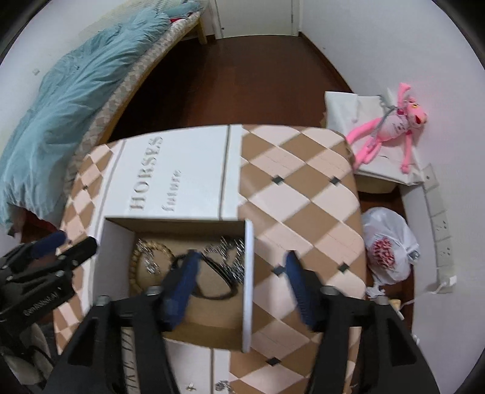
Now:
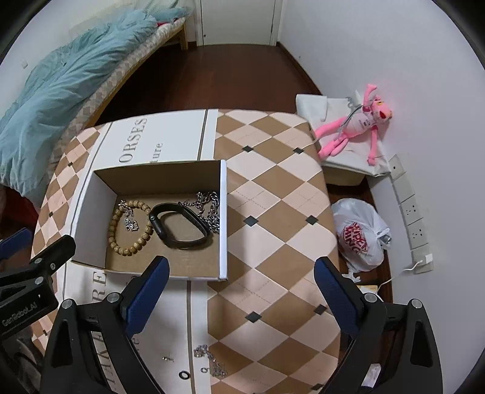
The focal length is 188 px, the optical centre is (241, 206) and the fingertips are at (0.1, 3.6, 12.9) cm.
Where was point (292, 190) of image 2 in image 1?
[325, 233]
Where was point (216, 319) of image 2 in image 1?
[238, 361]
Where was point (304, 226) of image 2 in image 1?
[334, 274]
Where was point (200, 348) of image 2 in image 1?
[221, 383]
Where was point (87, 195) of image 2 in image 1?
[103, 242]
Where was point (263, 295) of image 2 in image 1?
[285, 344]
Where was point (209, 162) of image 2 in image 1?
[233, 222]
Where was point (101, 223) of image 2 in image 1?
[121, 266]
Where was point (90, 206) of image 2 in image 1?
[108, 253]
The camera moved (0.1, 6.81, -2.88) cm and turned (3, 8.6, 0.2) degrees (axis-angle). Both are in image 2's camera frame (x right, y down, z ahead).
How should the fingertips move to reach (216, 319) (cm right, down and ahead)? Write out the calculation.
Same point in image 1: (238, 361)
Lens distortion: too large to triangulate
Estimated depth ≈ 18.6 cm
Right of the camera ≈ -2.8 cm
Down from the camera ≈ 13.1 cm
From the fingertips = (right, down, depth) − fingertips = (-2.8, 13.1, 18.6) − (0.1, 3.6, 12.9) = (-2.9, 9.5, 5.7) cm
Between the fingers? no
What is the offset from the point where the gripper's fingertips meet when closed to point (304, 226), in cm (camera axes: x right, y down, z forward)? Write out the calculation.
Same point in image 1: (334, 274)
Lens distortion: too large to triangulate
Estimated depth ≈ 23.6 cm
Right of the camera ≈ 8.3 cm
Down from the camera ≈ 2.6 cm
From the fingertips = (right, down, depth) − fingertips = (8.3, 2.6, 23.6) − (0.1, 3.6, 12.9) = (8.2, -1.0, 10.7) cm
Between the fingers? no
